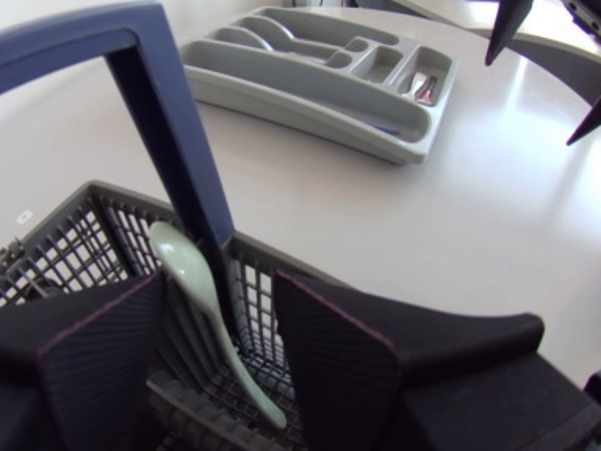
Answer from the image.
measured depth of the pale green spoon at pixel (x=199, y=288) - 0.103 m
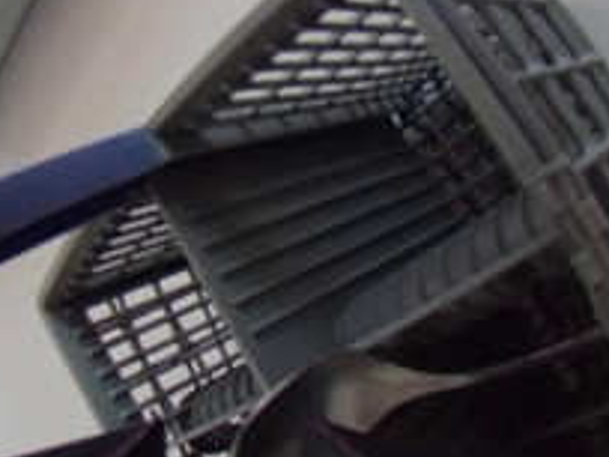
measured depth of pixel (x=198, y=34) - 0.286 m
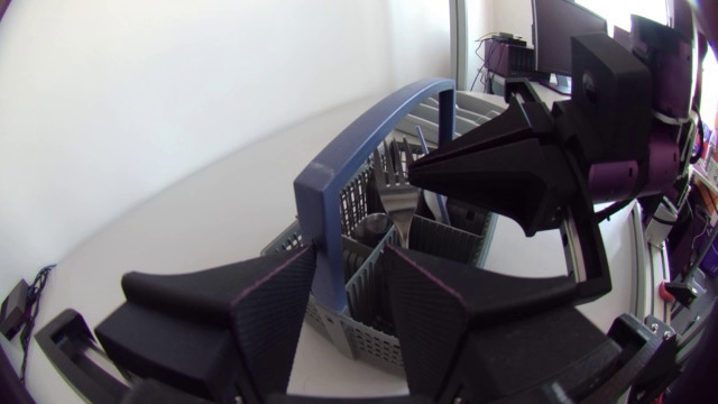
measured depth of pixel (x=260, y=230) - 0.378 m
